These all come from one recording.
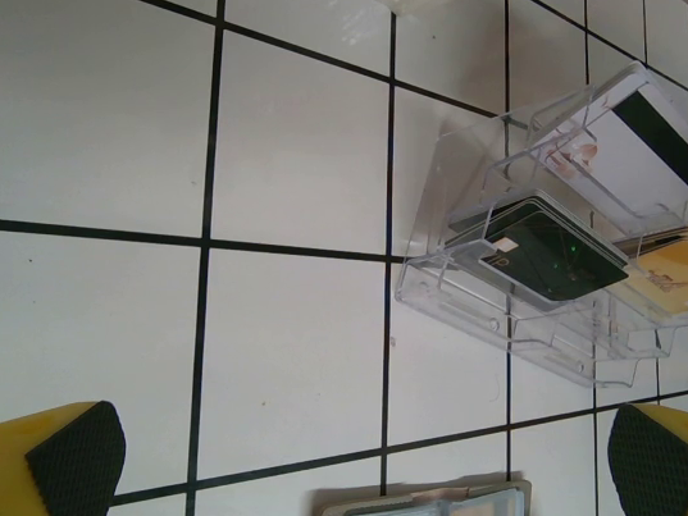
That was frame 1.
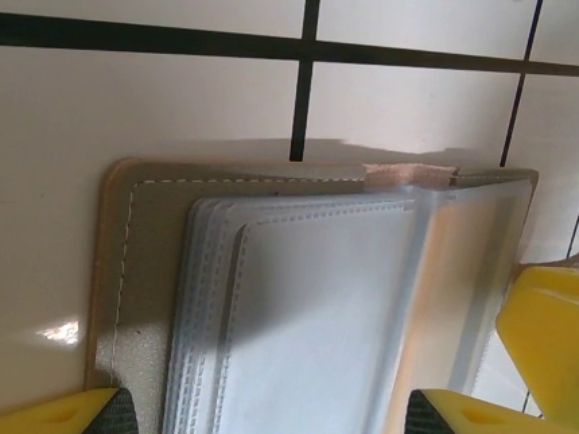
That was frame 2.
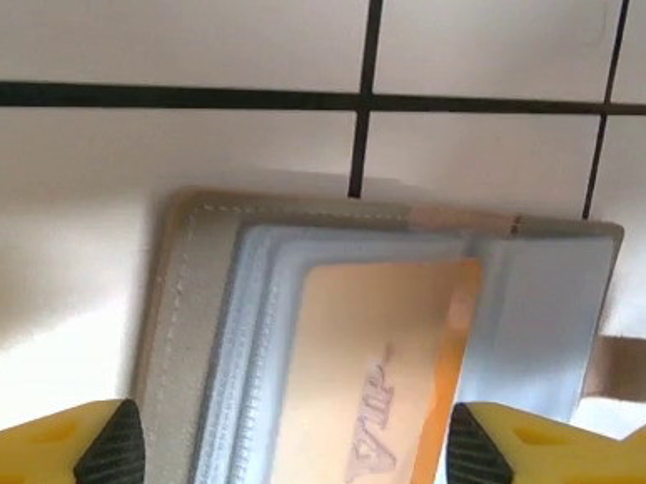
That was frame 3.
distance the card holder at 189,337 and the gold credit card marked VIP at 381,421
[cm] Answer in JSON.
{"value_cm": 5.4}
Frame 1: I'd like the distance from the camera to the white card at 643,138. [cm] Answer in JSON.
{"value_cm": 22.9}
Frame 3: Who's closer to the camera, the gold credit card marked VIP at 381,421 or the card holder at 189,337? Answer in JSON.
{"value": "card holder"}
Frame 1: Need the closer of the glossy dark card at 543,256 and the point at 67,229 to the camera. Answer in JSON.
{"value": "point at 67,229"}
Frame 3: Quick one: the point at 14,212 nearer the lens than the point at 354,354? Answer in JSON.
{"value": true}
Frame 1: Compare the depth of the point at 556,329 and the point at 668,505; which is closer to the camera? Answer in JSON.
{"value": "point at 668,505"}
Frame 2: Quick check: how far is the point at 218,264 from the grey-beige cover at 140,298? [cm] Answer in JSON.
{"value_cm": 1.5}
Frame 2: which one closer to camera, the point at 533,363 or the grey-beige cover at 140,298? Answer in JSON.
{"value": "grey-beige cover at 140,298"}
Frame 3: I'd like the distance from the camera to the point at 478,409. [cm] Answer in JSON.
{"value_cm": 8.8}
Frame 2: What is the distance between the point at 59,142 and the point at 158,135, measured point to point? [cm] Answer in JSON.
{"value_cm": 1.6}
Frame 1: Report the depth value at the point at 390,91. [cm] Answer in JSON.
{"value_cm": 27.9}
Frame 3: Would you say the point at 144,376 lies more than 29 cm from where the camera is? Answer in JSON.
{"value": false}
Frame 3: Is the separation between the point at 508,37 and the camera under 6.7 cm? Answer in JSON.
{"value": false}
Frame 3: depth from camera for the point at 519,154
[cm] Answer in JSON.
{"value_cm": 17.9}
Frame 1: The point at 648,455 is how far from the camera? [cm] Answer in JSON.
{"value_cm": 8.1}
